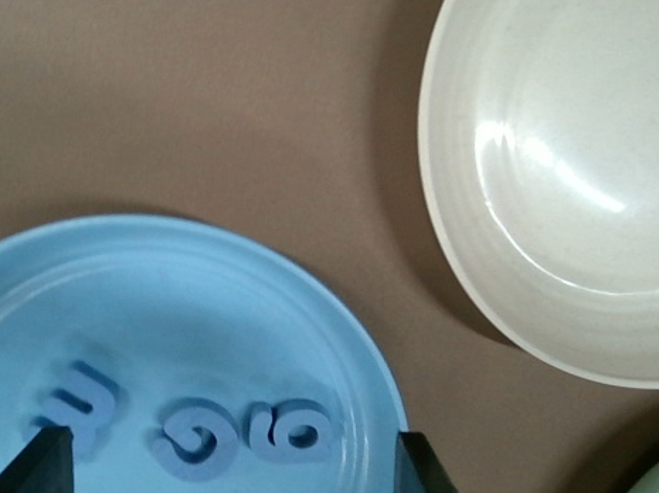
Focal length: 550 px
1. How far does the blue plate at pixel (112, 322) sit from the gripper fingertips (cm)?
7 cm
